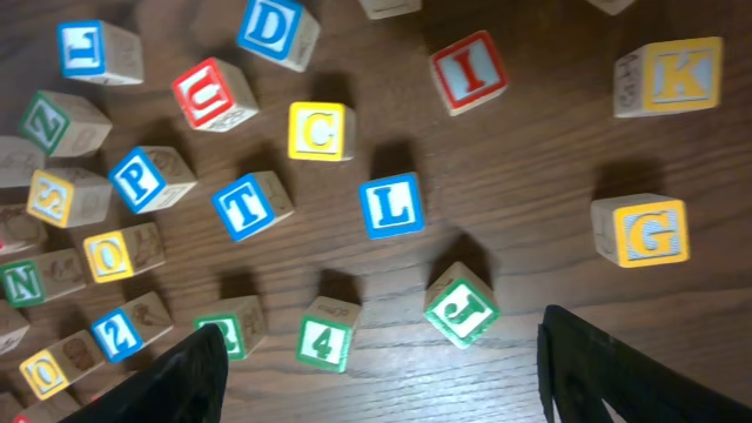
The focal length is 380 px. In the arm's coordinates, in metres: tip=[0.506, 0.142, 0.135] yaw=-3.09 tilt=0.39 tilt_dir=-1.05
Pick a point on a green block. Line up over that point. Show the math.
Green block: pixel (19, 274)
Going straight down, the gripper lands at: (415, 248)
Offset right in the picture ≈ -0.258 m
Offset up in the picture ≈ -0.022 m
Picture right, in the arm's axes = (cos(yaw), sin(yaw)) = (cos(-3.09), sin(-3.09)) = (-0.999, -0.052)
Picture up, in the arm's axes = (-sin(yaw), cos(yaw)) = (0.052, -0.999)
Move = offset right · picture right + offset up · picture up = -0.258 · (-0.999, -0.052) + (-0.022) · (0.052, -0.999) = (0.257, 0.035) m
New position = tip + move = (0.506, 0.142) + (0.257, 0.035) = (0.763, 0.177) m
Distance to move = √(0.257² + 0.035²) = 0.259 m
Lined up to begin with (within 0.02 m)? 0.259 ≥ 0.02, so no
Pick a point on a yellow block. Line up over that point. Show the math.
Yellow block: pixel (651, 223)
Going straight down, the gripper lands at: (415, 248)
Offset right in the picture ≈ 0.114 m
Offset up in the picture ≈ 0.021 m
Picture right, in the arm's axes = (cos(yaw), sin(yaw)) = (cos(-3.09), sin(-3.09)) = (-0.999, -0.052)
Picture up, in the arm's axes = (-sin(yaw), cos(yaw)) = (0.052, -0.999)
Move = offset right · picture right + offset up · picture up = 0.114 · (-0.999, -0.052) + 0.021 · (0.052, -0.999) = (-0.113, -0.027) m
New position = tip + move = (0.506, 0.142) + (-0.113, -0.027) = (0.393, 0.115) m
Distance to move = √((-0.113)² + (-0.027)²) = 0.116 m
Lined up to begin with (within 0.02 m)? 0.116 ≥ 0.02, so no
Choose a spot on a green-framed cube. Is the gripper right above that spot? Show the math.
Green-framed cube: pixel (233, 313)
Going straight down, the gripper lands at: (415, 248)
Offset right in the picture ≈ -0.105 m
Offset up in the picture ≈ -0.038 m
Picture right, in the arm's axes = (cos(yaw), sin(yaw)) = (cos(-3.09), sin(-3.09)) = (-0.999, -0.052)
Picture up, in the arm's axes = (-sin(yaw), cos(yaw)) = (0.052, -0.999)
Move = offset right · picture right + offset up · picture up = -0.105 · (-0.999, -0.052) + (-0.038) · (0.052, -0.999) = (0.103, 0.043) m
New position = tip + move = (0.506, 0.142) + (0.103, 0.043) = (0.609, 0.185) m
Distance to move = √(0.103² + 0.043²) = 0.112 m
Lined up (within 0.02 m)? 0.112 ≥ 0.02, so no
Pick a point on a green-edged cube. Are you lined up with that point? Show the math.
Green-edged cube: pixel (333, 315)
Going straight down, the gripper lands at: (415, 248)
Offset right in the picture ≈ -0.046 m
Offset up in the picture ≈ -0.038 m
Picture right, in the arm's axes = (cos(yaw), sin(yaw)) = (cos(-3.09), sin(-3.09)) = (-0.999, -0.052)
Picture up, in the arm's axes = (-sin(yaw), cos(yaw)) = (0.052, -0.999)
Move = offset right · picture right + offset up · picture up = -0.046 · (-0.999, -0.052) + (-0.038) · (0.052, -0.999) = (0.044, 0.040) m
New position = tip + move = (0.506, 0.142) + (0.044, 0.040) = (0.550, 0.182) m
Distance to move = √(0.044² + 0.040²) = 0.059 m
Lined up (within 0.02 m)? 0.059 ≥ 0.02, so no
